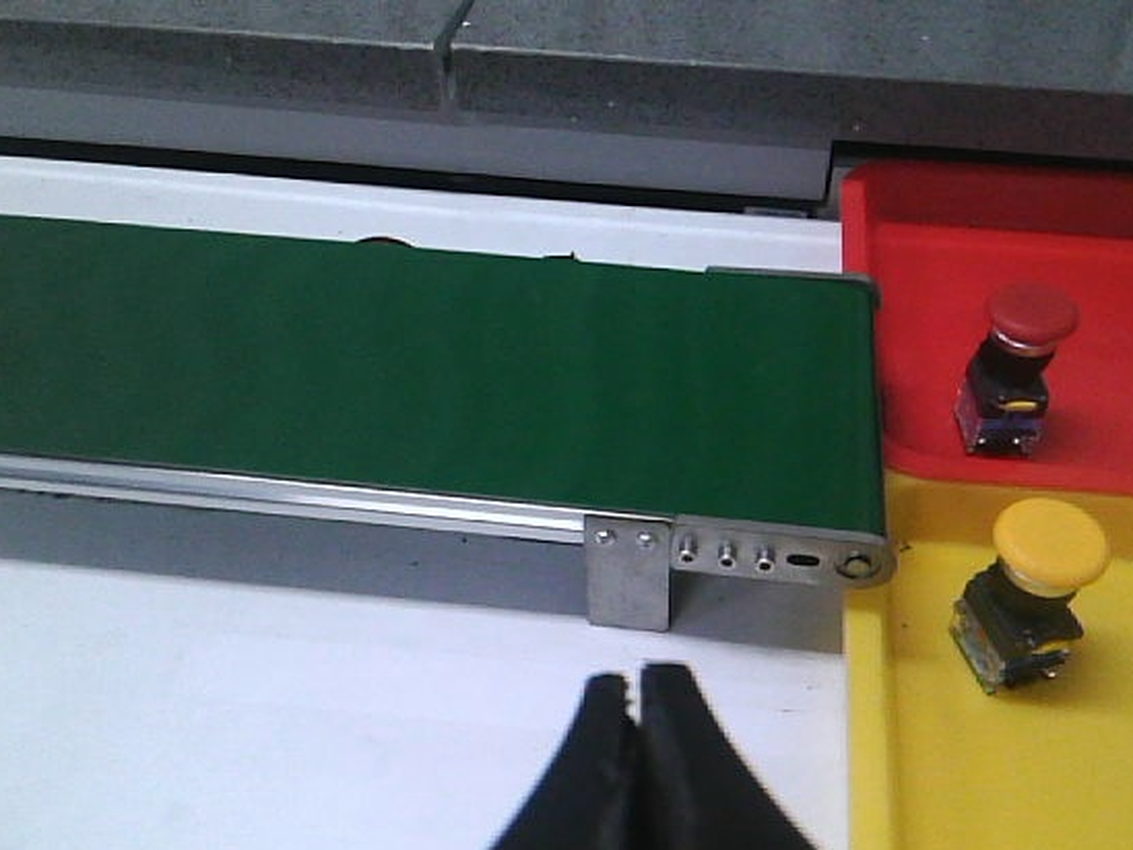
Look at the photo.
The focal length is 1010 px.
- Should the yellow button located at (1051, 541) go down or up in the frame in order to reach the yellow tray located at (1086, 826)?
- Down.
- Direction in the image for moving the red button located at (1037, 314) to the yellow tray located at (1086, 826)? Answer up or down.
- Down.
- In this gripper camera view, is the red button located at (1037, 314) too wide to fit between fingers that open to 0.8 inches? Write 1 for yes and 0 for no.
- 1
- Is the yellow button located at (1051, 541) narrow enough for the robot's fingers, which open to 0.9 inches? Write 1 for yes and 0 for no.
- 0
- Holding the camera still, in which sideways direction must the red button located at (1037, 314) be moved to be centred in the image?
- Left.
